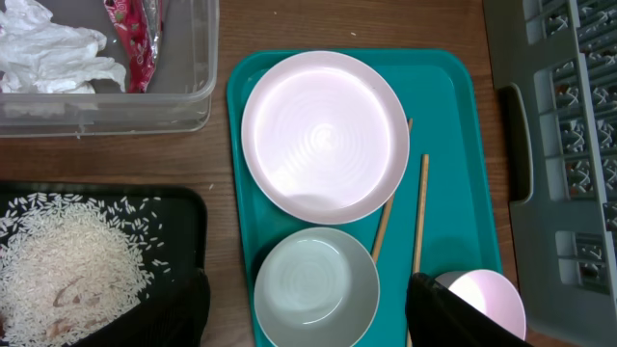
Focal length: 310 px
What's the distance from my viewpoint to the point at <491, 117>?
Approximately 421 mm.
Would you say the point at <246, 105> or the point at <476, 259> is farther from the camera?
The point at <476, 259> is farther.
Report the depth value at the point at <535, 166>.
Estimated at 385 mm.
Range to the point at <330, 283>?
Around 335 mm.
the depth at the point at <530, 190>?
Estimated at 388 mm.
Find the depth of the point at <237, 90>.
Roughly 324 mm from the viewpoint.
